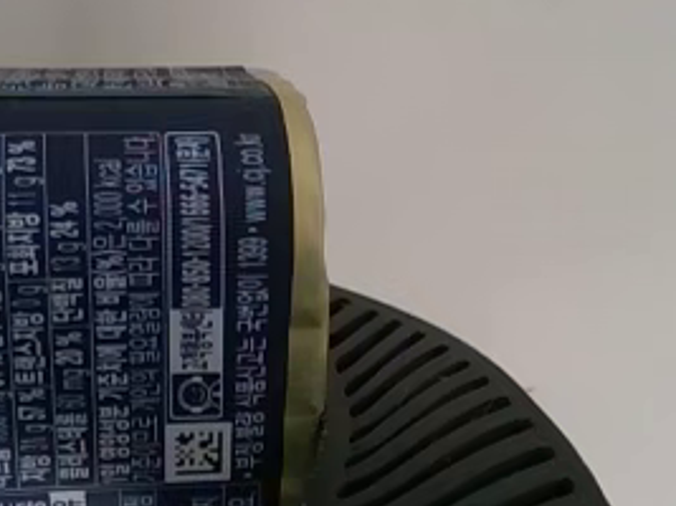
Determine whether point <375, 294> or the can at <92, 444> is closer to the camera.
the can at <92, 444>

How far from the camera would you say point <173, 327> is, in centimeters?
9.3 centimeters

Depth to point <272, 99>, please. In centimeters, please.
9.6 centimeters

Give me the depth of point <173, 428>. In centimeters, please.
9.5 centimeters

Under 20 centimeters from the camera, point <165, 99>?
yes

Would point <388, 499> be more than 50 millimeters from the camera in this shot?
yes

